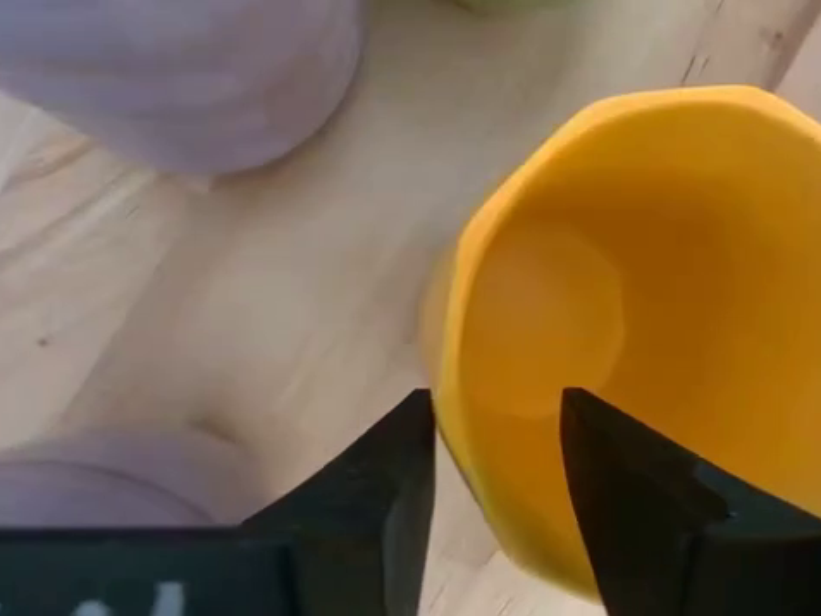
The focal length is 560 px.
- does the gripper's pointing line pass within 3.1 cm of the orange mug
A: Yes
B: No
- B
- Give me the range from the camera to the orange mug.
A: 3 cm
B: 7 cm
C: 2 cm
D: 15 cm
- D
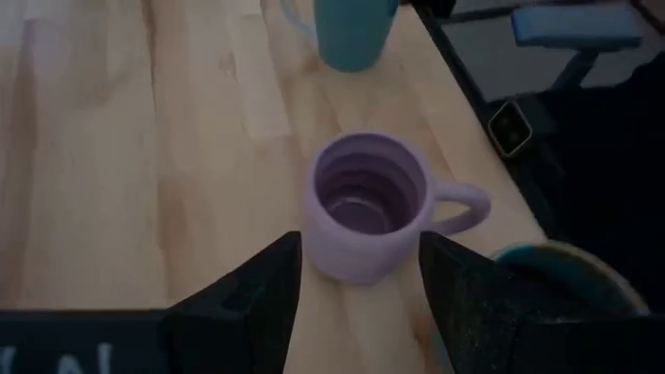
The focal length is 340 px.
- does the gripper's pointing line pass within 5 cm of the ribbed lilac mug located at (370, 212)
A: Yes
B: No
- B
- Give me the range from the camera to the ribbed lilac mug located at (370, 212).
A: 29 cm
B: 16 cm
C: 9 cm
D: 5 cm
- A
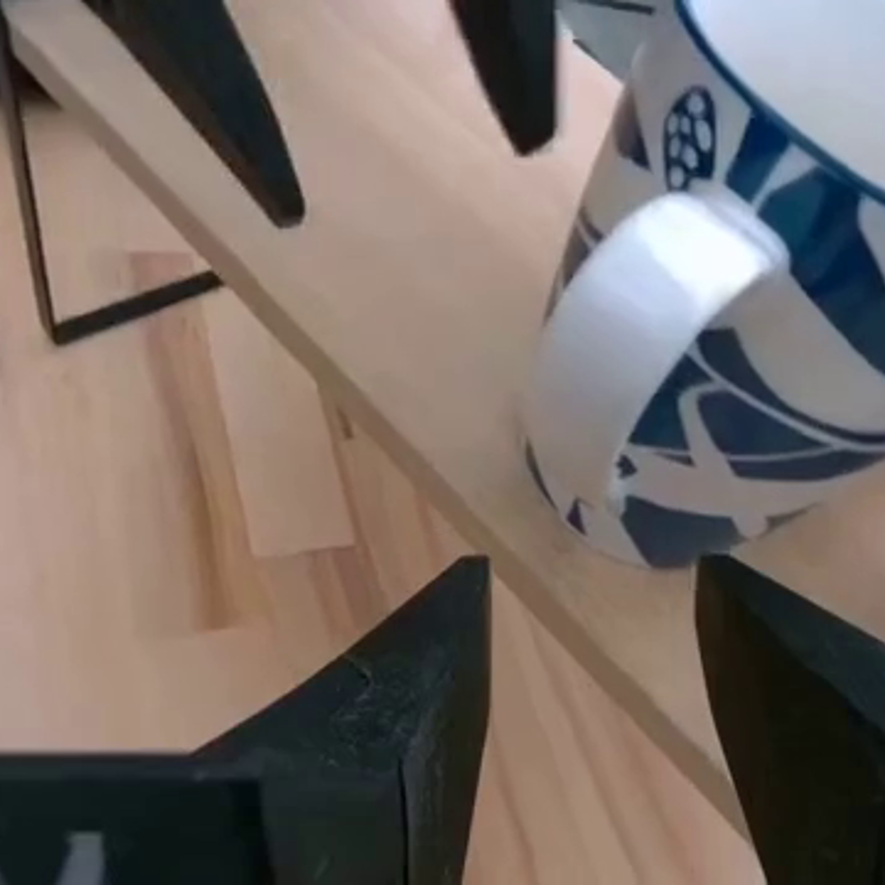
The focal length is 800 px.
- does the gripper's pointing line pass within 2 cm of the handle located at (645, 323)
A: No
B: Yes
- A
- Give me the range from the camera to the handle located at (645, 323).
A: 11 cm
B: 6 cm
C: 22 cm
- A
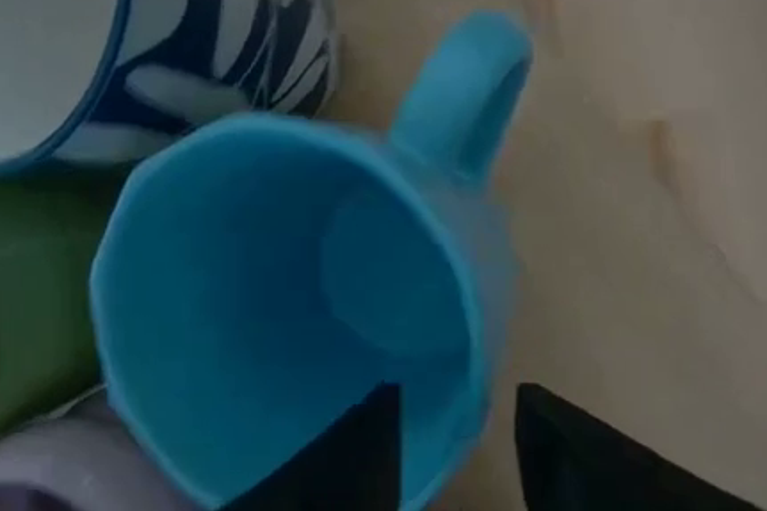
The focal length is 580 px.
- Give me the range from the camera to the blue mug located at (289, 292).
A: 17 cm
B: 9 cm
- A
